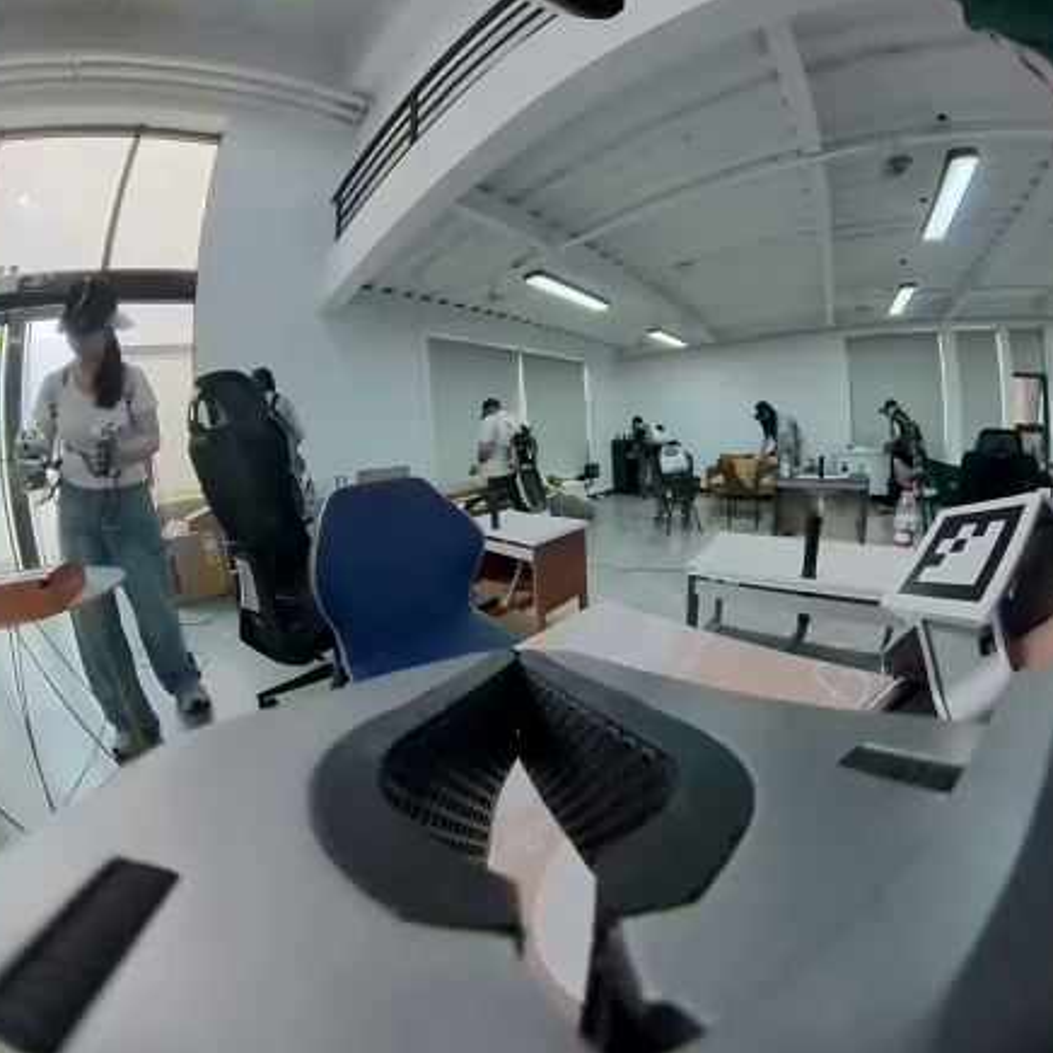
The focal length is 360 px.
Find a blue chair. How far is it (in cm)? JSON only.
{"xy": [392, 573], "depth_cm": 82.9}
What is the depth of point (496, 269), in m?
3.225
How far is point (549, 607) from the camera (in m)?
1.587
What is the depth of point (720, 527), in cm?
386.8
